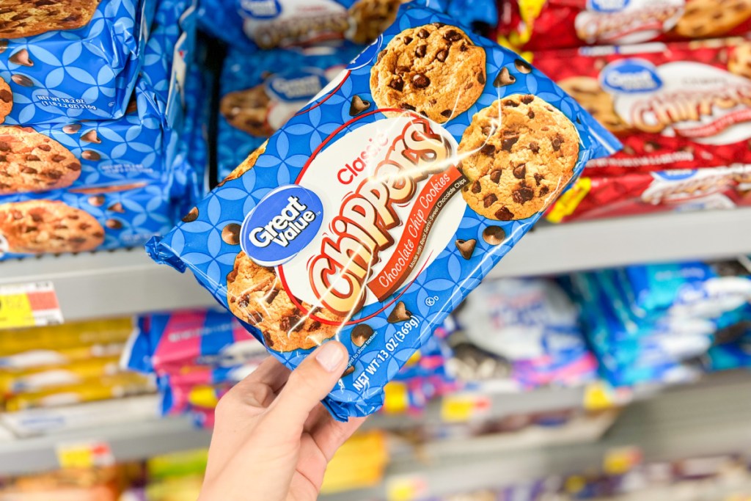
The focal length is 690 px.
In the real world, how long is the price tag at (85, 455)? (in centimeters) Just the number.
6.5
